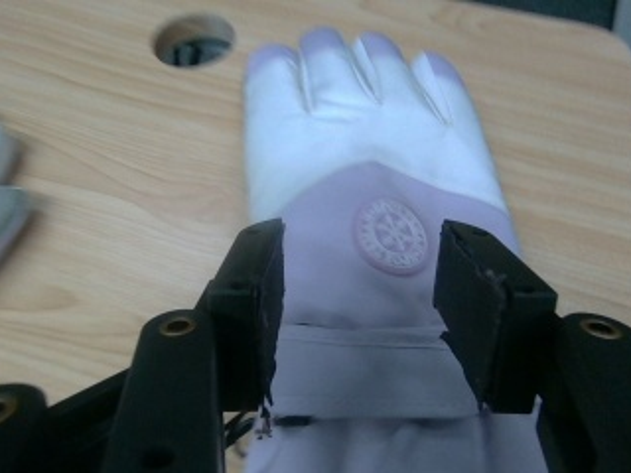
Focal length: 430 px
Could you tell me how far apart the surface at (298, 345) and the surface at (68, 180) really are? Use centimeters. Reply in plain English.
Around 16.1 centimetres.
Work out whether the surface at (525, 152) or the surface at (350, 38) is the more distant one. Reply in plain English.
The surface at (350, 38) is farther.
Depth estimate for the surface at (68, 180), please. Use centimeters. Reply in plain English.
Roughly 21.1 centimetres.
